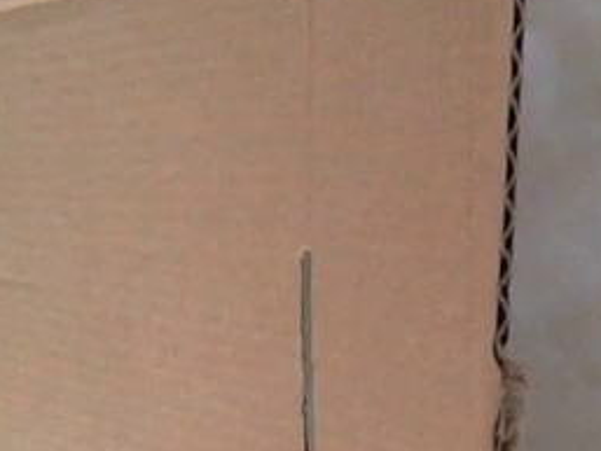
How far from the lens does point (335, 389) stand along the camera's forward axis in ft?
0.562

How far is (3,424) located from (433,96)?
0.172m

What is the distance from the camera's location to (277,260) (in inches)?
7.29

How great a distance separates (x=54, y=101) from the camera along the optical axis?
24.7 cm

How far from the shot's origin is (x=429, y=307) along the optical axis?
0.499 ft

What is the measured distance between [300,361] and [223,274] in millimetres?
29

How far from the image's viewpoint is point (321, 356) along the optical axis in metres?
0.174

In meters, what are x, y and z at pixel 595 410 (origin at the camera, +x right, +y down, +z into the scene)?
(0.061, 0.038, 0.183)

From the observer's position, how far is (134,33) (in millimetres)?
222

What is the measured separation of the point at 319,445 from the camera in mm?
175

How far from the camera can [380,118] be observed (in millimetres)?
164

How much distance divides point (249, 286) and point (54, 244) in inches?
2.98

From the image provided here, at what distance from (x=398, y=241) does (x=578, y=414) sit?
0.201 ft

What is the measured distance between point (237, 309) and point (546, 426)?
0.228 ft

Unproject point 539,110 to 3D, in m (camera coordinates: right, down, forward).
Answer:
(0.051, -0.025, 0.194)

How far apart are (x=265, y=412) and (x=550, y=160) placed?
7.9cm

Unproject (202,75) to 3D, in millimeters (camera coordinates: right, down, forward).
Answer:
(-20, -31, 205)

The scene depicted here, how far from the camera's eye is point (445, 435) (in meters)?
0.147

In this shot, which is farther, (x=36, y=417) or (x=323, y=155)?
(x=36, y=417)
